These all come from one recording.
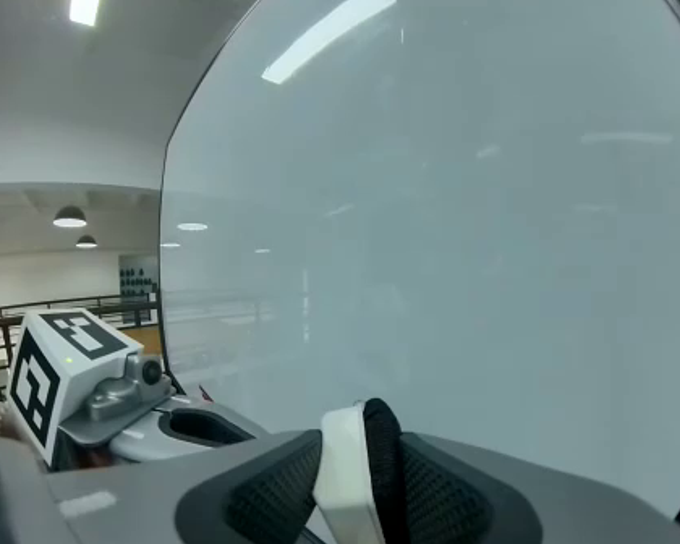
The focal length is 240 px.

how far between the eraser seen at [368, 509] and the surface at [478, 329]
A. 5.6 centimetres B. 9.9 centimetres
B. 9.9 centimetres
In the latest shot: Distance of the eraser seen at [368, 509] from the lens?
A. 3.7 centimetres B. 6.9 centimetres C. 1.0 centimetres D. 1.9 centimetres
B. 6.9 centimetres
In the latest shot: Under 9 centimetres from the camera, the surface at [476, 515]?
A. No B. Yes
B. Yes
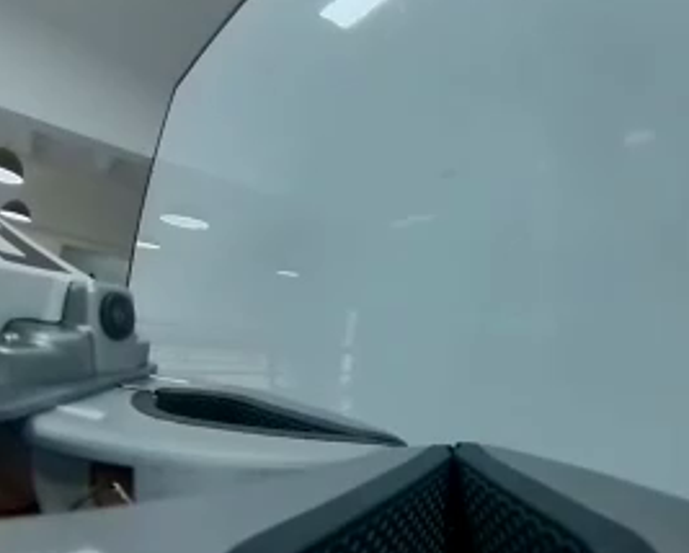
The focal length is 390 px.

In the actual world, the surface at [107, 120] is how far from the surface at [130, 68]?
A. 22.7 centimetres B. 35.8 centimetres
B. 35.8 centimetres
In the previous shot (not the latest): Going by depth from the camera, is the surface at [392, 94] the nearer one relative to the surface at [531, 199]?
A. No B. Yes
A. No
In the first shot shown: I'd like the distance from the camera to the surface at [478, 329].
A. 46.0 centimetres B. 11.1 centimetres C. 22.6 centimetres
B. 11.1 centimetres
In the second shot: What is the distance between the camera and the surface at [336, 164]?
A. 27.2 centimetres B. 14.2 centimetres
A. 27.2 centimetres
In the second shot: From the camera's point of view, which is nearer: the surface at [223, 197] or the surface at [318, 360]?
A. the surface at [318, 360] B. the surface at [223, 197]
A. the surface at [318, 360]
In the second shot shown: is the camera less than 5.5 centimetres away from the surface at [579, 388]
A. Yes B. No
B. No
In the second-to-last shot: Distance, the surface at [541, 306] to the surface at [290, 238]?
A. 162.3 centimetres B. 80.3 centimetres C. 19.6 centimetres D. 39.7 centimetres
C. 19.6 centimetres
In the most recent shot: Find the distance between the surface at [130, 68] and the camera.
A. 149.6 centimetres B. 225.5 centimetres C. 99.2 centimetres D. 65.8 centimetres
B. 225.5 centimetres
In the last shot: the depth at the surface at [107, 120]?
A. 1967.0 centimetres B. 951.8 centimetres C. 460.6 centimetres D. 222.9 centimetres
D. 222.9 centimetres
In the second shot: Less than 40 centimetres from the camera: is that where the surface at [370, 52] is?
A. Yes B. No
A. Yes
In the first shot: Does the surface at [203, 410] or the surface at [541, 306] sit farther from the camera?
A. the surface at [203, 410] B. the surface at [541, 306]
A. the surface at [203, 410]
